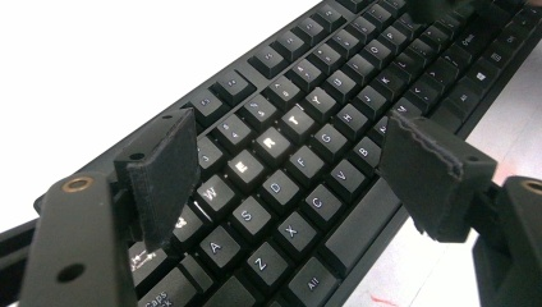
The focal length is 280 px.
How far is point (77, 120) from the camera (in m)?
0.159
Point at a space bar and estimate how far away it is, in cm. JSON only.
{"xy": [347, 244], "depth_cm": 12.4}
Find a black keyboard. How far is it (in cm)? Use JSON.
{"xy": [292, 218], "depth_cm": 12.6}
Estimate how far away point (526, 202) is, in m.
0.061
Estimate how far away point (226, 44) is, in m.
0.194
